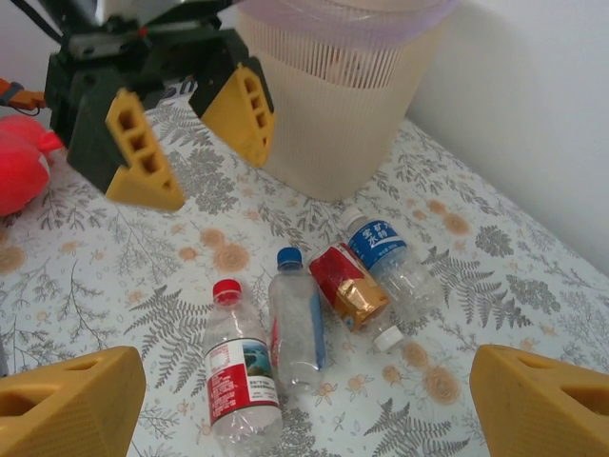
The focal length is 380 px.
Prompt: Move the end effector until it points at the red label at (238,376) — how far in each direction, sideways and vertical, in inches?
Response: left 2.4 in / down 7.6 in

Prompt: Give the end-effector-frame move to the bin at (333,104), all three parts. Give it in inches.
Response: right 1.2 in / up 0.3 in / forward 15.0 in

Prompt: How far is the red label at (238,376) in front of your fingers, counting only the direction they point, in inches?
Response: about 6.7 in

